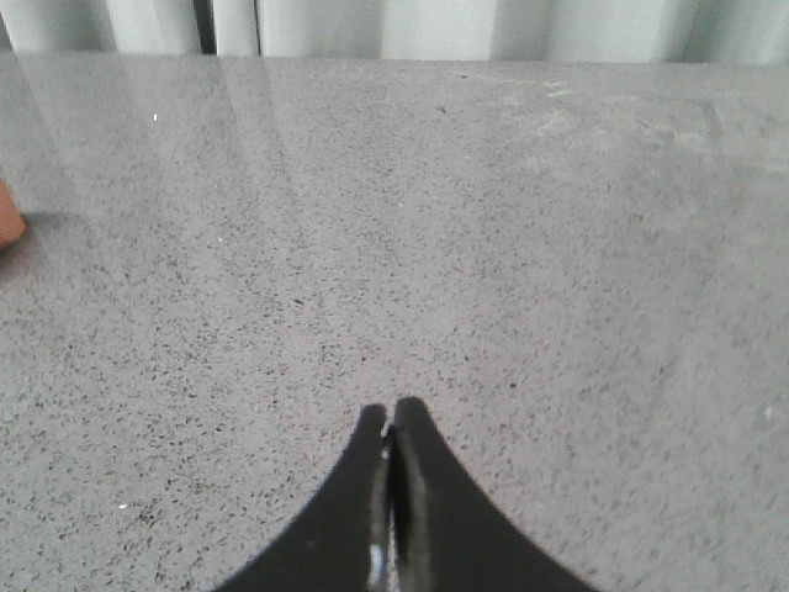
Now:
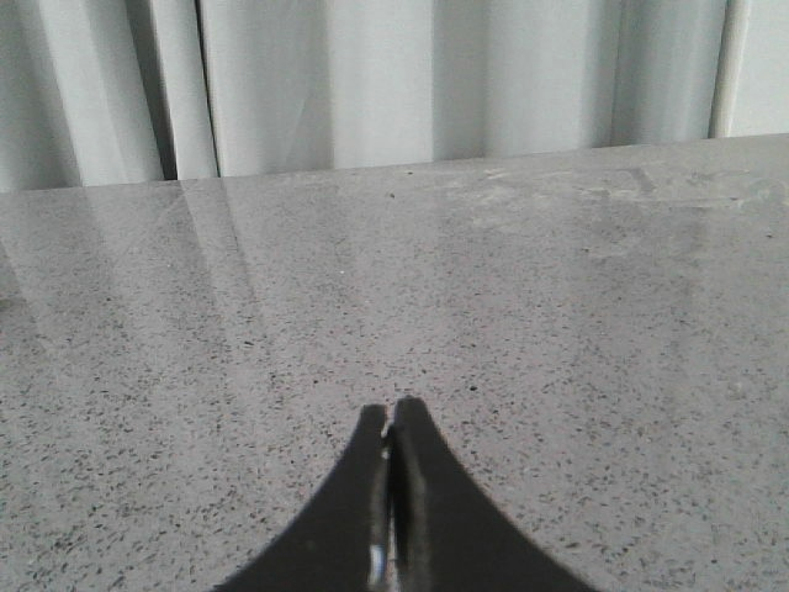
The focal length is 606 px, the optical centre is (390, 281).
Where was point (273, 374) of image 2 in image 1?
[323, 344]
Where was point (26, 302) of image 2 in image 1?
[79, 219]
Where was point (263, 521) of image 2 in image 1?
hidden
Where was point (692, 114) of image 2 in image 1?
[779, 34]
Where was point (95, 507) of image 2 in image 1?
[170, 480]
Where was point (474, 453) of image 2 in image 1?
[509, 462]
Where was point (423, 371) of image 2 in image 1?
[466, 359]
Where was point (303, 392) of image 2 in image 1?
[352, 370]
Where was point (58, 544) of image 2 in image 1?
[141, 516]
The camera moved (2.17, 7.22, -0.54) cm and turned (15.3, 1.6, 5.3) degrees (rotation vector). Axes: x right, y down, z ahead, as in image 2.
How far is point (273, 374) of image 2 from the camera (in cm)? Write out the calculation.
In image 1: (323, 344)
Lens distortion: small
Without the rotation = (323, 344) rotated by (-15.3, -1.6, -5.3) degrees = (315, 524)
Parallax in y = 524 - 374 = 150 px
Pixels from centre = 524 - 281 = 243 px
Depth = (focal length * move down - pixels from centre * move ahead) / parallax = (606 * 7.22 - 243 * (-0.54)) / 150 = (4375.32 - (-131.22)) / 150 = 4506.54 / 150 = 30.0 cm
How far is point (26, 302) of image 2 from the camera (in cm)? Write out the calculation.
In image 1: (79, 219)
Lens distortion: small
Without the rotation = (79, 219) rotated by (-15.3, -1.6, -5.3) degrees = (55, 413)
Parallax in y = 413 - 302 = 111 px
Pixels from centre = 413 - 281 = 132 px
Depth = (focal length * move down - pixels from centre * move ahead) / parallax = (606 * 7.22 - 132 * (-0.54)) / 111 = (4375.32 - (-71.28)) / 111 = 4446.6 / 111 = 40.1 cm
